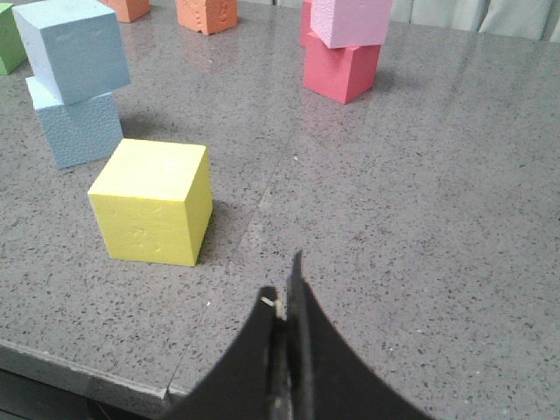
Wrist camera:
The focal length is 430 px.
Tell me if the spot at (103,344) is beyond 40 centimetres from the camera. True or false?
False
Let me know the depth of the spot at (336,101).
48.4 centimetres
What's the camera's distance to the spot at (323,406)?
6.4 centimetres
